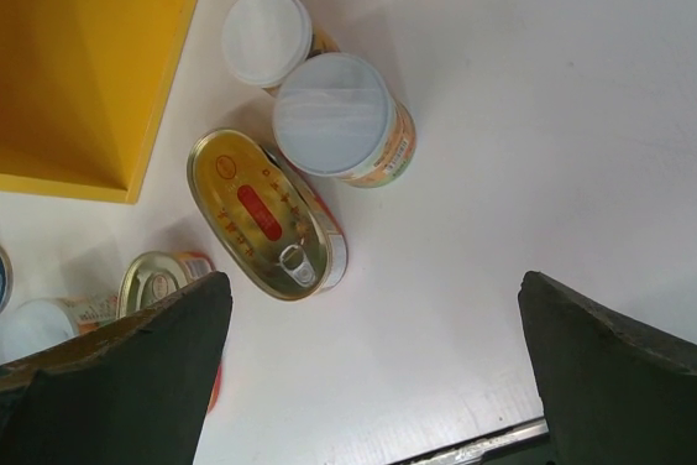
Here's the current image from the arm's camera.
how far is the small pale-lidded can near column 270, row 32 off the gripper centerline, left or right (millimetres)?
68 left

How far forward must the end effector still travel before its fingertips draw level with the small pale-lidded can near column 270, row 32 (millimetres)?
214

